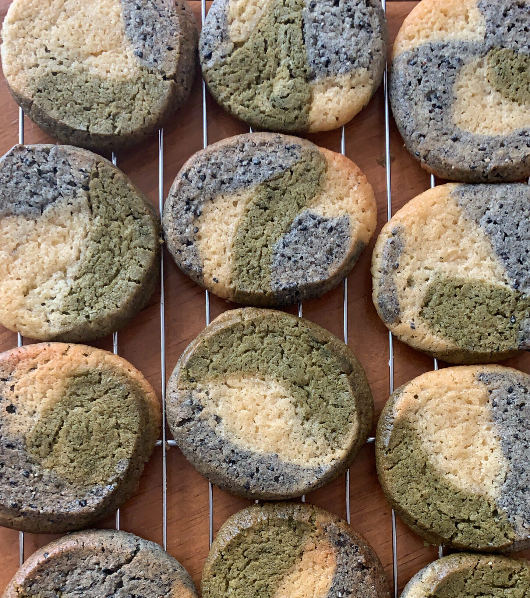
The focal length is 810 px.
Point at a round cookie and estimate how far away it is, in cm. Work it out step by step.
Location: (268, 219)
Edges: (162, 220), (375, 215)
Apparent size = sqrt((375 - 162)^2 + (220 - 215)^2) = 213 px
Actual size: about 6.2 cm
Distance = focal length * actual size / apparent size = 810 * 6.2 / 213 = 23.6 cm
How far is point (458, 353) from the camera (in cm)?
23.7
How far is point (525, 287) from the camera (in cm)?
23.5
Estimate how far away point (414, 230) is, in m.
0.24
